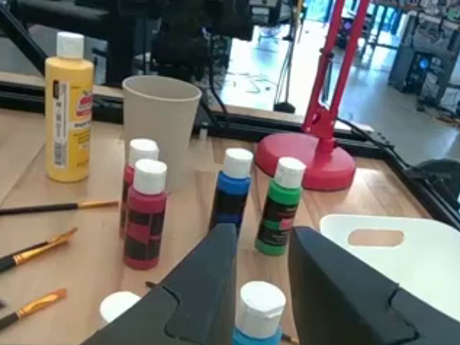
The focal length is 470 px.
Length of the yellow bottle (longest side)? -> 16.3 cm
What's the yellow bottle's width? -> 4.5 cm
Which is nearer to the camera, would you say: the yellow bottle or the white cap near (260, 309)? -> the white cap
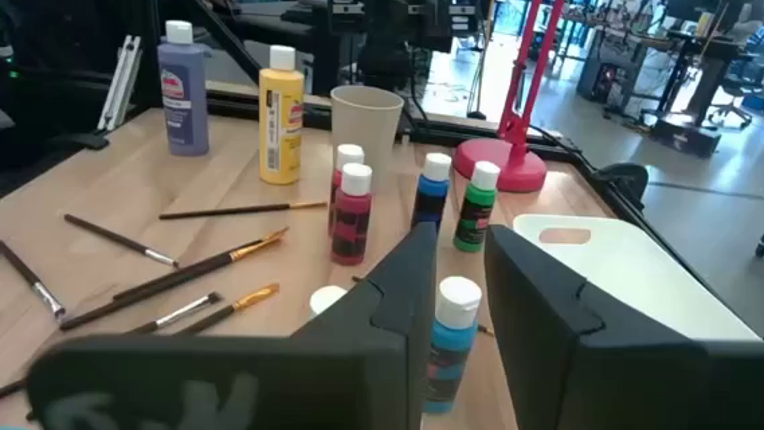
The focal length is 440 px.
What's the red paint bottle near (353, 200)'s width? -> 3.0 cm
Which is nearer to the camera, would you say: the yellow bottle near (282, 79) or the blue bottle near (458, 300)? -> the blue bottle
